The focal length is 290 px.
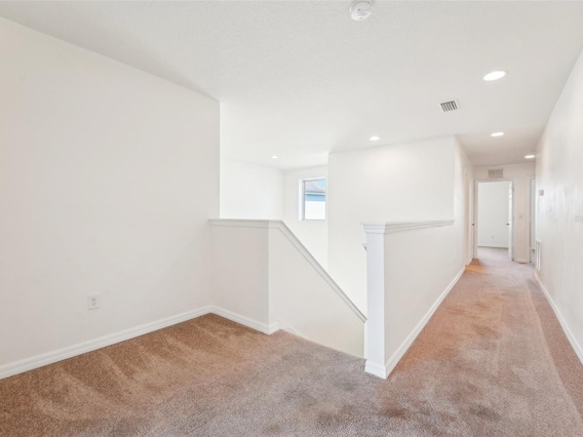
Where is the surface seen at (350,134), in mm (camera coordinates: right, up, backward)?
(883, 1265, -4368)

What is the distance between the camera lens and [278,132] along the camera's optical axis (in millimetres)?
4292

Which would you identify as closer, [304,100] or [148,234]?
[148,234]

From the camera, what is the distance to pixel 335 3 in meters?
1.69

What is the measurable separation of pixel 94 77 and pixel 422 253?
315cm

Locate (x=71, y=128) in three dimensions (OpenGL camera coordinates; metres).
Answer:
(-1.61, 0.66, -2.04)

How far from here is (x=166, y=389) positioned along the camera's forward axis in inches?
66.6

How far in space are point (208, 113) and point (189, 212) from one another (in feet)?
3.55

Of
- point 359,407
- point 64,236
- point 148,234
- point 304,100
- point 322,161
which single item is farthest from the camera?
point 322,161

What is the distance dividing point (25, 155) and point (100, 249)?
796 millimetres

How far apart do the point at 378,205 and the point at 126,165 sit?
399 cm

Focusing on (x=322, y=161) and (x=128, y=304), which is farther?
(x=322, y=161)

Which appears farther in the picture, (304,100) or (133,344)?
(304,100)

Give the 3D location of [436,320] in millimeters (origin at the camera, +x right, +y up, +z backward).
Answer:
(1434, -1012, -2896)

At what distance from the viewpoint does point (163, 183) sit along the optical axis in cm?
259

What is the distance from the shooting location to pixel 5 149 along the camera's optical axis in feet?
5.81

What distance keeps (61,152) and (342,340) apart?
11.0 ft

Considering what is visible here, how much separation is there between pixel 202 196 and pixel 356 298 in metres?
3.53

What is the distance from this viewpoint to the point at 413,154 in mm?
4706

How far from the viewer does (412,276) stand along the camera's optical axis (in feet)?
8.06

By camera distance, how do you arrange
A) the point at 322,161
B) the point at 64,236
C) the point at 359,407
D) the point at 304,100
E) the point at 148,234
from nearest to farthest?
the point at 359,407 < the point at 64,236 < the point at 148,234 < the point at 304,100 < the point at 322,161

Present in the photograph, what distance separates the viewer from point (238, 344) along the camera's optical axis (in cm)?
228

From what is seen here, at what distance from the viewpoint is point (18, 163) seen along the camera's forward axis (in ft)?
5.98
